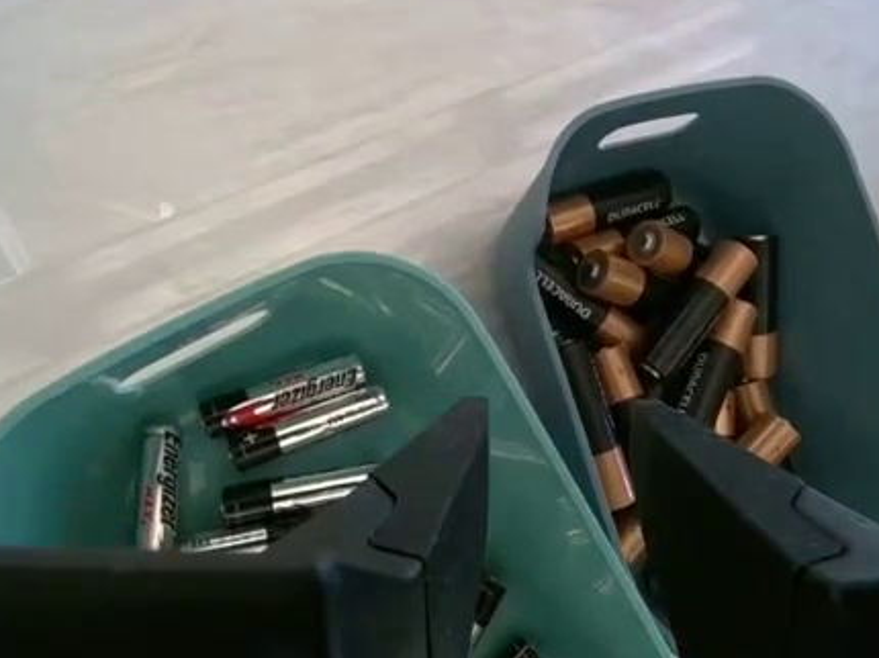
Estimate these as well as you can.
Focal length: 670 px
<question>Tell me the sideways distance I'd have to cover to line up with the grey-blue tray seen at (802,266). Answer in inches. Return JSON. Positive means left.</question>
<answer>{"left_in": -3.6}</answer>
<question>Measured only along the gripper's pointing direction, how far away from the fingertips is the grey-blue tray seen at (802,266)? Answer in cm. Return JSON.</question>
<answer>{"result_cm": 10.6}</answer>
